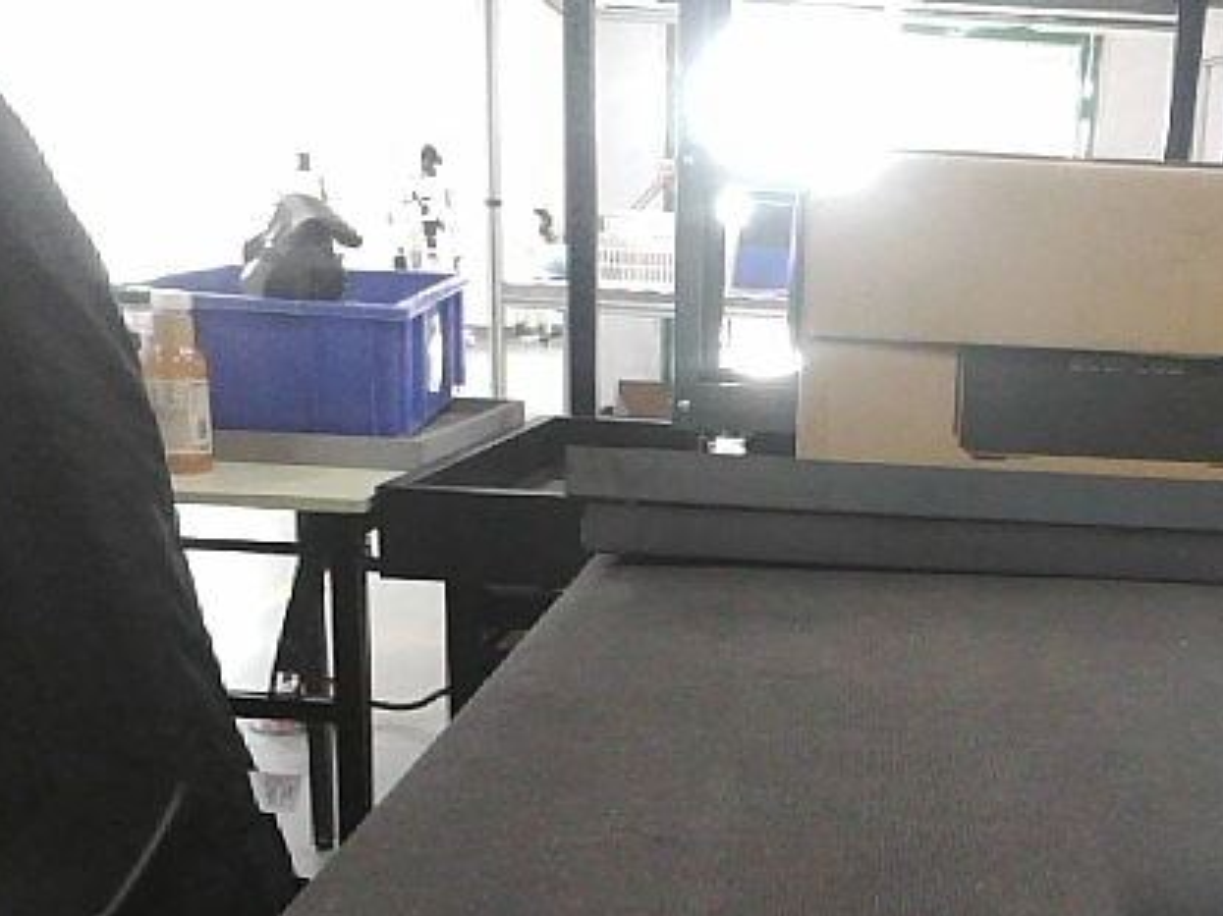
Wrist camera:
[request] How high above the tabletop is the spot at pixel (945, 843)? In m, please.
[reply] 0.000m
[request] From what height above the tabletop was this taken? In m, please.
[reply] 0.236m
